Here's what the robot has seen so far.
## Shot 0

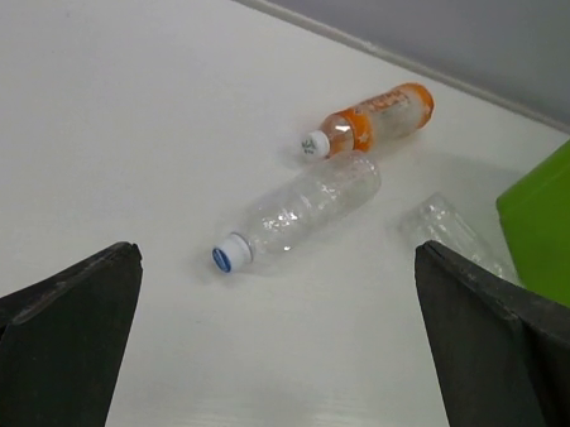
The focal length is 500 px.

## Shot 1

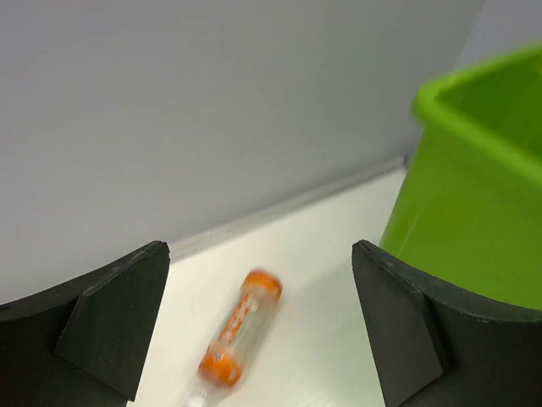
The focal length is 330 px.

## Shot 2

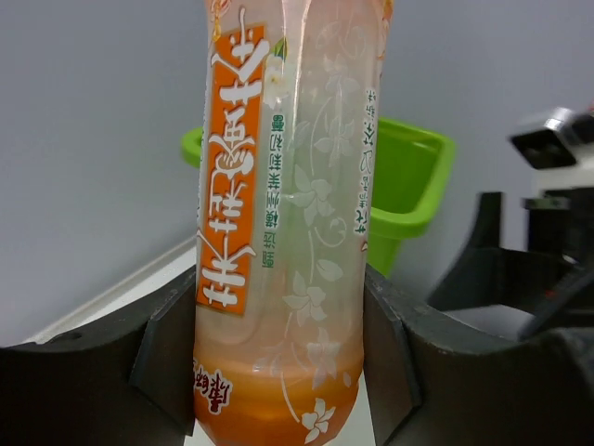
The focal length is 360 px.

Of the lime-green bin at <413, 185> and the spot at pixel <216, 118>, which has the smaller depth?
the spot at pixel <216, 118>
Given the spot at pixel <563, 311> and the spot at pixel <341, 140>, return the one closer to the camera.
the spot at pixel <341, 140>
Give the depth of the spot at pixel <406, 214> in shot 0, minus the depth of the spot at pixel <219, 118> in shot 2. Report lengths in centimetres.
51.2 centimetres
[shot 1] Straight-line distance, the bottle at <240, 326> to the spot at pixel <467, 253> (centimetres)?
about 32.6 centimetres
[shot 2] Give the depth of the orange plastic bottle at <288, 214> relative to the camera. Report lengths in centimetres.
about 9.3 centimetres
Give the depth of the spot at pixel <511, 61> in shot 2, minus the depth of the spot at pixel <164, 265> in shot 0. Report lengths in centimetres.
11.0 centimetres
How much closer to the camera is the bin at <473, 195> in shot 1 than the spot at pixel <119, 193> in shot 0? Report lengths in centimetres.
15.4 centimetres
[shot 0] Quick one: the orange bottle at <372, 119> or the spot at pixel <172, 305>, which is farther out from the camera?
the orange bottle at <372, 119>
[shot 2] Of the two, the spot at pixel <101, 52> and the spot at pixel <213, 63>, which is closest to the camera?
the spot at pixel <213, 63>
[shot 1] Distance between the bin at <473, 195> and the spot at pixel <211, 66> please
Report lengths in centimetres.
about 35.1 centimetres
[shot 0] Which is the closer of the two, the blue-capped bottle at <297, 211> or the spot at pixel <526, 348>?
the spot at pixel <526, 348>
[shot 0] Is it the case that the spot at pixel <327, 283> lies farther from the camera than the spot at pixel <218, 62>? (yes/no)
no
